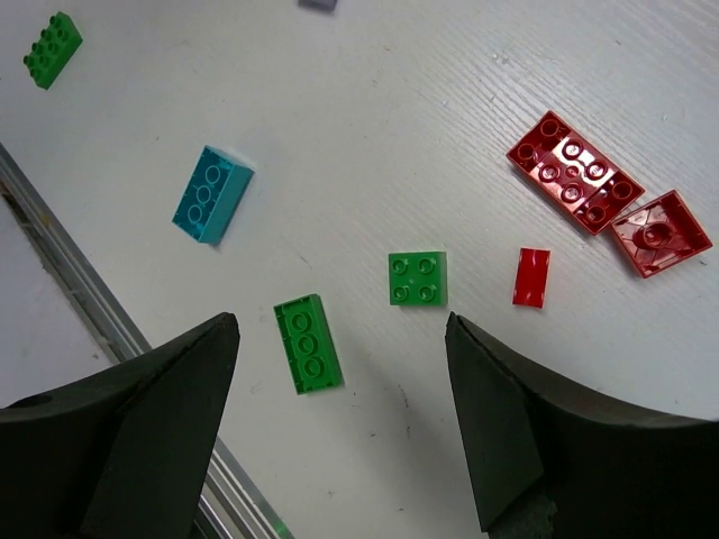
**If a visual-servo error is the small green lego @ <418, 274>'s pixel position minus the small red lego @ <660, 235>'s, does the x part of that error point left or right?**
left

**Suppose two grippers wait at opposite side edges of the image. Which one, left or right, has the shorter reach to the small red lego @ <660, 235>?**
right

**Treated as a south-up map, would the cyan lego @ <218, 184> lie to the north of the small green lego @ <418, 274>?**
no

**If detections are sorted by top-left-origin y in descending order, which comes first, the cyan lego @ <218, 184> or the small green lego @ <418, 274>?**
the small green lego

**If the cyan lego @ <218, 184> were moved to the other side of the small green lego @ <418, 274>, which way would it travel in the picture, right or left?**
right

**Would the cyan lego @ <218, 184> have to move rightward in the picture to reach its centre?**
yes

